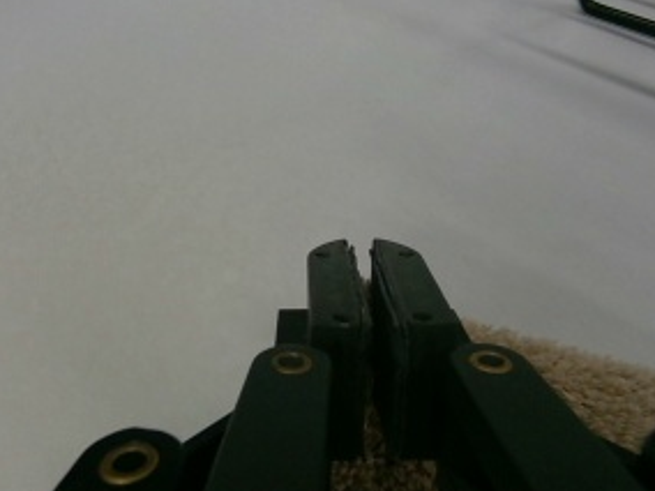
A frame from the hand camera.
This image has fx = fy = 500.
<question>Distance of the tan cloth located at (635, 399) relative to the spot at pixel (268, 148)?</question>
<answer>Close to 133mm.</answer>
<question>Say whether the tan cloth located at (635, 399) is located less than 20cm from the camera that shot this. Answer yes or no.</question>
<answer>Yes</answer>
